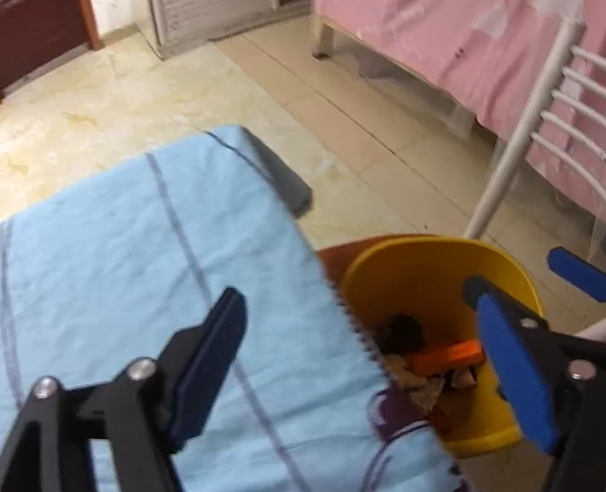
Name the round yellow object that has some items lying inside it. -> A yellow bin
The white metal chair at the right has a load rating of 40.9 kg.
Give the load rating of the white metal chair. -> 40.9 kg
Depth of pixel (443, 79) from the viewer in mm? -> Around 1161 millimetres.
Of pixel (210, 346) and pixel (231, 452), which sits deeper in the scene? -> Pixel (231, 452).
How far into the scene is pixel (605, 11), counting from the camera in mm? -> Around 594 millimetres.
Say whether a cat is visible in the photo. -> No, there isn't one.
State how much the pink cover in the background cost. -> Can't tell from the photo.
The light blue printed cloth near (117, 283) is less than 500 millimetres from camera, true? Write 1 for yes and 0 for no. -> 1
